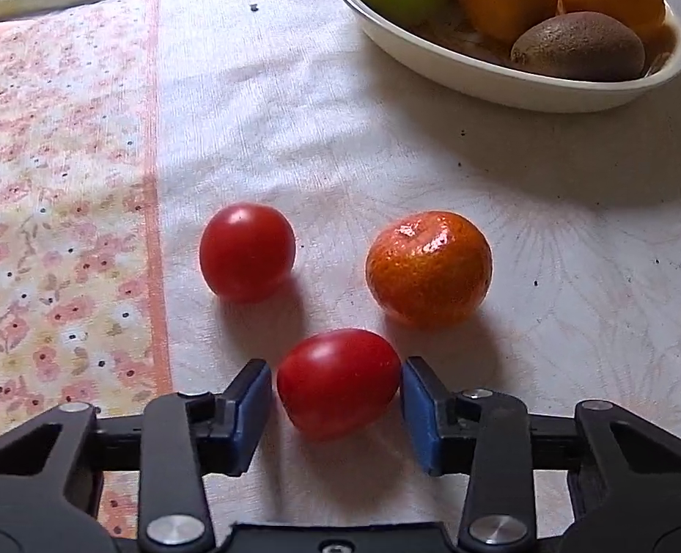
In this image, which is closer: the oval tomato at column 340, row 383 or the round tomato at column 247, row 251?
The oval tomato

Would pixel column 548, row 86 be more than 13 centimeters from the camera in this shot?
Yep

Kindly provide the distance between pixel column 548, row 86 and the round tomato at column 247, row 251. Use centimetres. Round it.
13 centimeters

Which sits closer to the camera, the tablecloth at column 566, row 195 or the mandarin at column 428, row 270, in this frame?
The mandarin

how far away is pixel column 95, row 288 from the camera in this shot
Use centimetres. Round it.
19 centimeters

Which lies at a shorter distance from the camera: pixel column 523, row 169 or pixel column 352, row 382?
Pixel column 352, row 382

